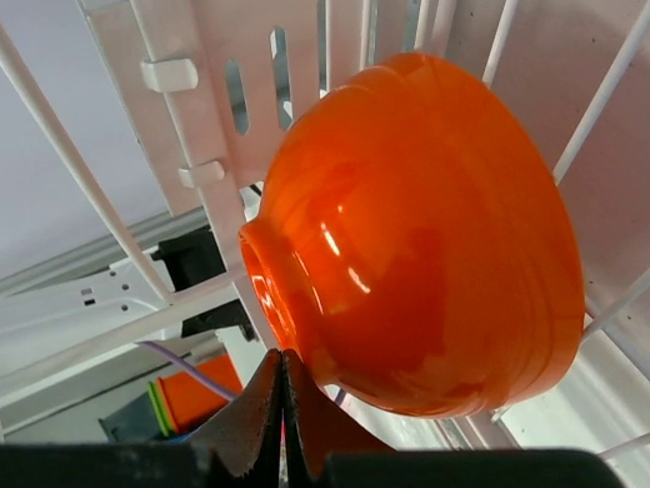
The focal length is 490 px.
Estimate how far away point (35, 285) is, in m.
0.747
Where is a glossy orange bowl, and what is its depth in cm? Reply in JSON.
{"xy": [410, 254], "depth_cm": 11.2}
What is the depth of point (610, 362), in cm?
17.6
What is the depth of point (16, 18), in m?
0.468
